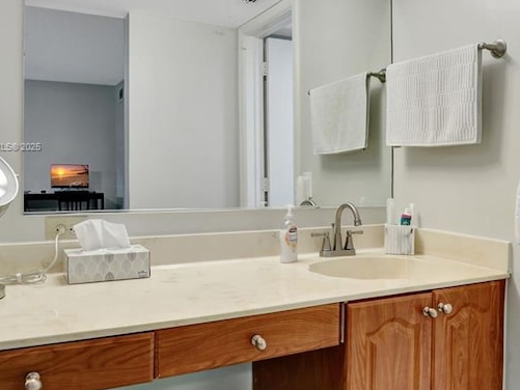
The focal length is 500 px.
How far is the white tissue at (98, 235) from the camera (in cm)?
153.9
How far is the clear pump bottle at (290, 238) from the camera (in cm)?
181.2
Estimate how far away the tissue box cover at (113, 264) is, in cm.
149.0
